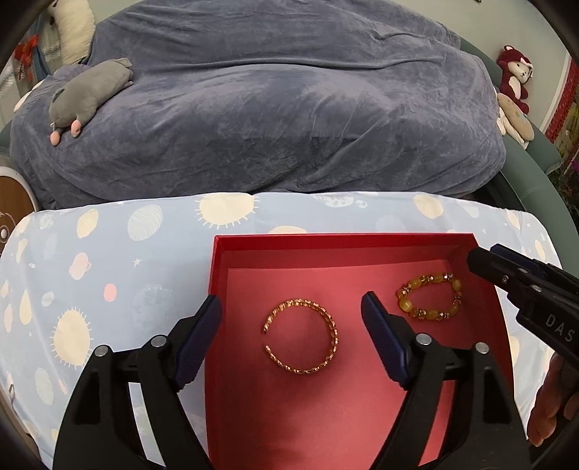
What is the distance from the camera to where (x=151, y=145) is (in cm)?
51.4

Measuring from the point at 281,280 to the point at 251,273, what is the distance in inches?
1.04

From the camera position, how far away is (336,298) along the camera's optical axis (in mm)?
179

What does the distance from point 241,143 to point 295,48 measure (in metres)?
0.536

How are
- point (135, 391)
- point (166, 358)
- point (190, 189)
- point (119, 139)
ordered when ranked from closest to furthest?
point (166, 358), point (135, 391), point (119, 139), point (190, 189)

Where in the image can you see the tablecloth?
(109, 275)

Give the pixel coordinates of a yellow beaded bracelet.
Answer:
(430, 297)

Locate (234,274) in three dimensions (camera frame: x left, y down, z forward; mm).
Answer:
(47, 34, 183)

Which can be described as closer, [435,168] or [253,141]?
[253,141]

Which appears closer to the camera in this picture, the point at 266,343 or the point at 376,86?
the point at 266,343

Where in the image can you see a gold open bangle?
(301, 335)

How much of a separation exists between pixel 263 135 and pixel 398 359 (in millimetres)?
595

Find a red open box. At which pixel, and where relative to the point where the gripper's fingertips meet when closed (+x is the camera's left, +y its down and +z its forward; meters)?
(337,241), offset (-0.035, -0.030, 0.033)

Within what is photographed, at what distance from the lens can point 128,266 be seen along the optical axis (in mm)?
177

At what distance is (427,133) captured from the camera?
1.939 ft

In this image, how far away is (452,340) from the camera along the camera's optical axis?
6.12 inches

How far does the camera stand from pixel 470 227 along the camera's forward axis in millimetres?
244

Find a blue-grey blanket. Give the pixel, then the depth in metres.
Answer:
(290, 90), 0.537 metres

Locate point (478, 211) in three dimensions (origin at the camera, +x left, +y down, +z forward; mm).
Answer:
(-311, -39, 268)

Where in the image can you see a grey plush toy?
(91, 90)

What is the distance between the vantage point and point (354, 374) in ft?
0.471

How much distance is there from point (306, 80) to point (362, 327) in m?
0.701

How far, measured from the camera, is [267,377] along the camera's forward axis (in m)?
0.139
